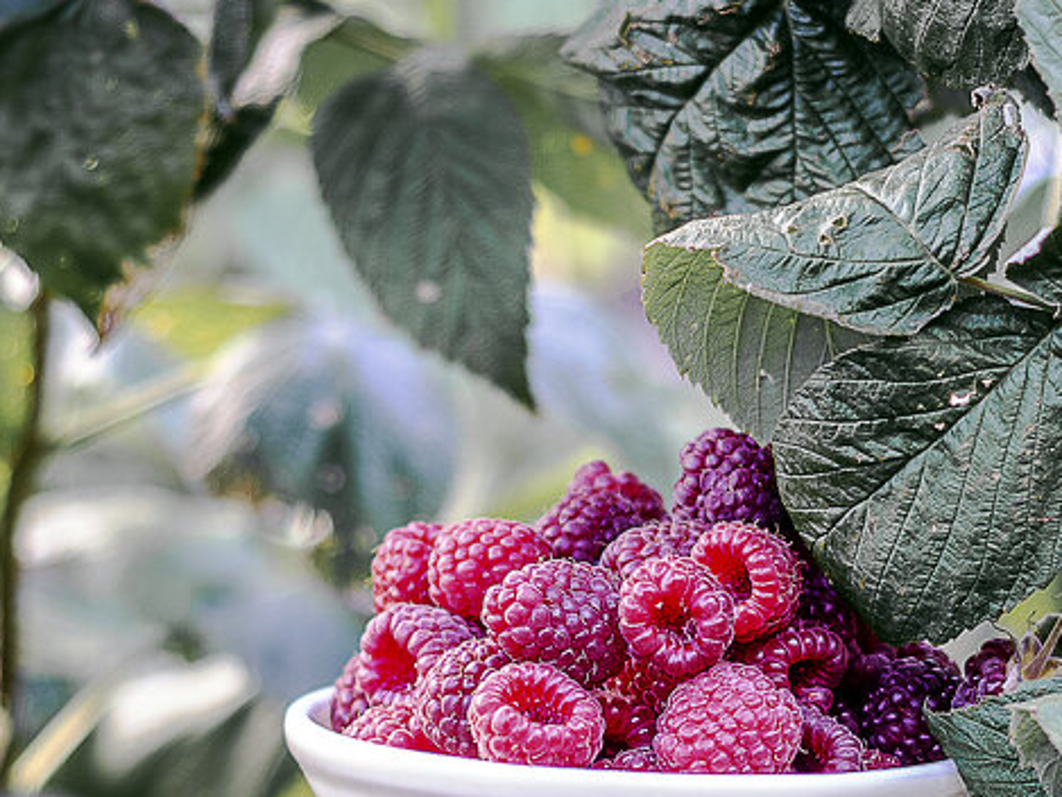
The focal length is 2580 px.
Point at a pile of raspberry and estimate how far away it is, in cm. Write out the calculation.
Location: (639, 635)
Opposite edges: (367, 623), (1008, 662)
Apparent span = sqrt((1008 - 367)^2 + (662 - 623)^2) = 642 px
Actual span ≈ 10.0 cm
Depth = focal length * actual span / apparent span = 2580 * 10.0 / 642 = 40.2 cm
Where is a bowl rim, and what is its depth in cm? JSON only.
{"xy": [610, 782], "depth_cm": 37.6}
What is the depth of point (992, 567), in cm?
38.7
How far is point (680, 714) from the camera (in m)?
0.390
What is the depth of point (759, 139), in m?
0.443
